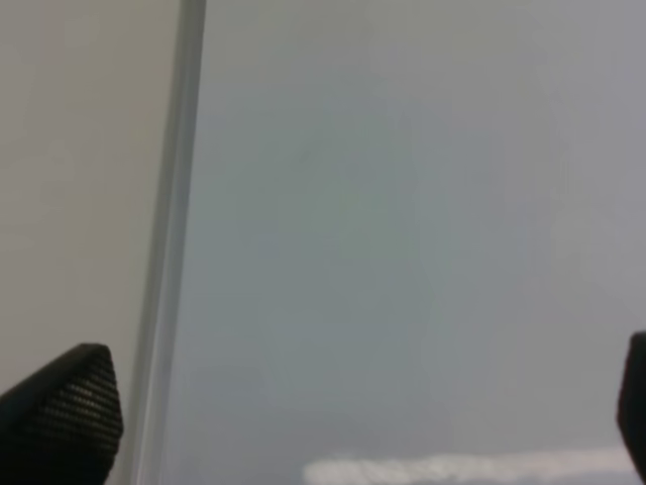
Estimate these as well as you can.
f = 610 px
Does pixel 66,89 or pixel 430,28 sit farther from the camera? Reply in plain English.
Pixel 430,28 sits farther back.
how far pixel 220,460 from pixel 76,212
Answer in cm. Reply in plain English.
About 18.3 cm.
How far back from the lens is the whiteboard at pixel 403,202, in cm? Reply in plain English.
About 43.7 cm from the camera.
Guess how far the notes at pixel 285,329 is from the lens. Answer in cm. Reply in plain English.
No notes in view, so I can't say.
